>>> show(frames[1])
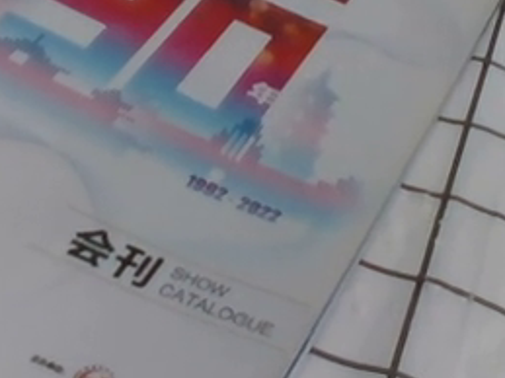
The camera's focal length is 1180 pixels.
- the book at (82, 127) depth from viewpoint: 40.1 centimeters
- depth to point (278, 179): 40.0 centimeters
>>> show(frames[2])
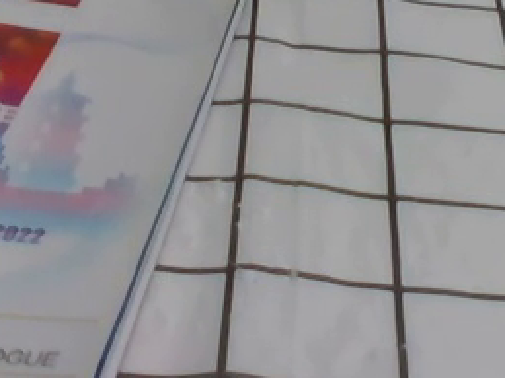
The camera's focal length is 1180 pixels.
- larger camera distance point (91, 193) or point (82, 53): Point (82, 53)
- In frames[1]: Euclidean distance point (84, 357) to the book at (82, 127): 9.1 centimeters
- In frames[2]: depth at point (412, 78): 41.5 centimeters
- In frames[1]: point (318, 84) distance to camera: 43.5 centimeters
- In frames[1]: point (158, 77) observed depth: 42.3 centimeters
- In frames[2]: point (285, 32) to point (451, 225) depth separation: 7.3 centimeters
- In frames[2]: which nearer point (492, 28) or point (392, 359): Point (392, 359)
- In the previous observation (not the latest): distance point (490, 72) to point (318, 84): 7.6 centimeters
